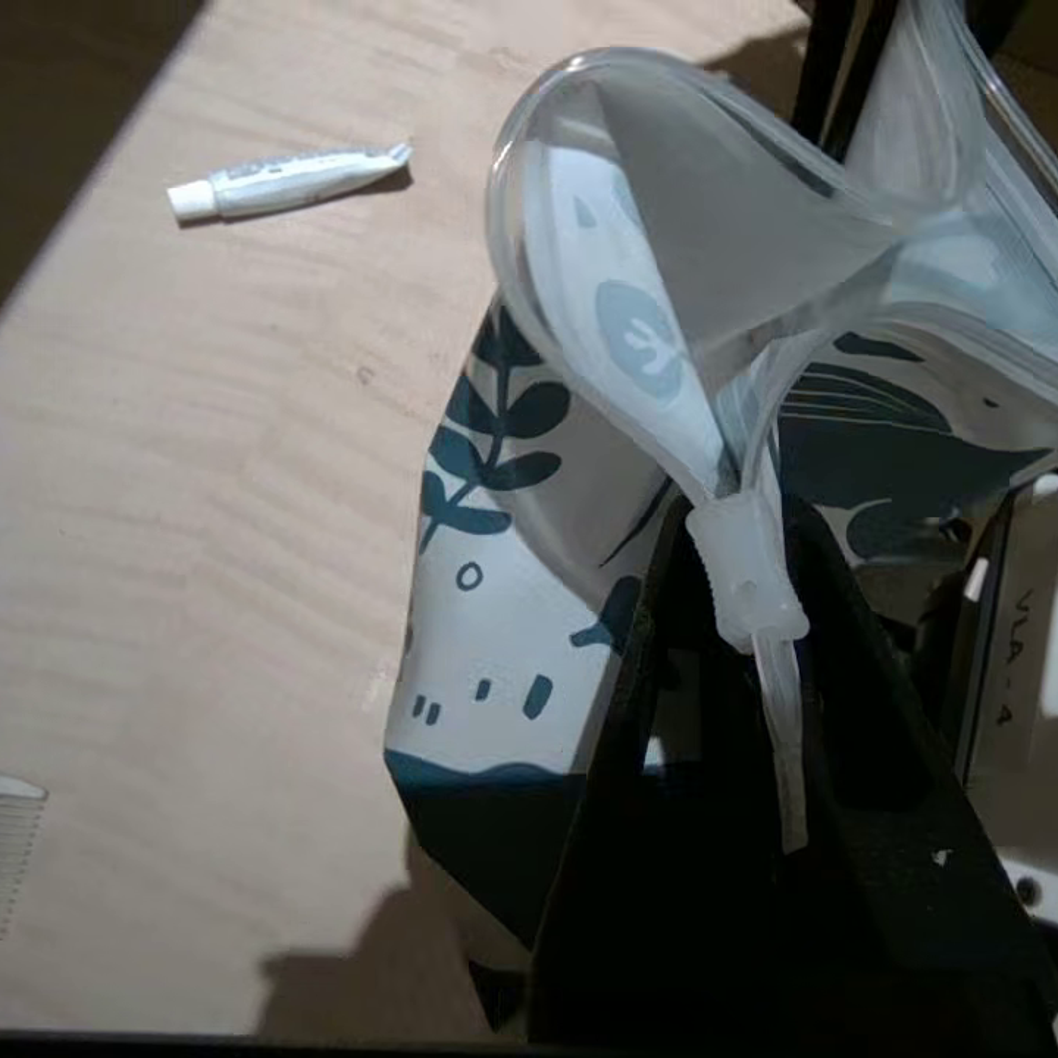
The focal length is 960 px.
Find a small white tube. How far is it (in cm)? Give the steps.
Pixel: (268, 185)
Edges: (170, 201), (406, 162)
Apparent span = sqrt((406 - 170)^2 + (201 - 162)^2) = 239 px
Physical span ≈ 6.9 cm
Depth = focal length * physical span / apparent span = 960 * 6.9 / 239 = 27.7 cm
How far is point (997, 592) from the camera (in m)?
0.442
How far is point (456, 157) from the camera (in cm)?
31.5
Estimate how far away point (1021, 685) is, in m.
0.391
